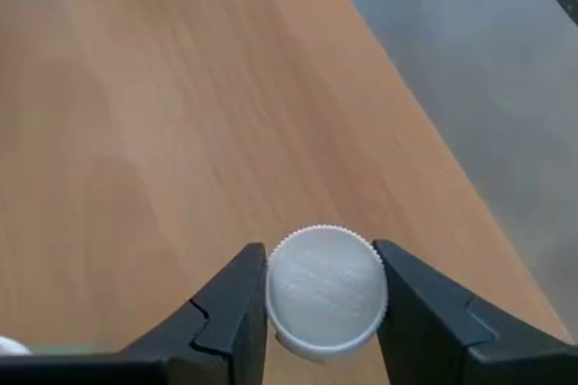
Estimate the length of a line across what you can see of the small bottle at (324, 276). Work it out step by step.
True size ≈ 2.7 cm
Edge pixels: (319, 224), (334, 357)
Size in the image = sqrt((334 - 319)^2 + (357 - 224)^2) = 134 px
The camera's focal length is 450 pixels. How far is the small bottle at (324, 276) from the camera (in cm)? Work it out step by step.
Depth = focal length * true size / size in the image = 450 * 2.7 / 134 = 9.1 cm
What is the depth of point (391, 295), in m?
0.087
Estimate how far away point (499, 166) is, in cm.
123.9
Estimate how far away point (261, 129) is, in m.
0.177
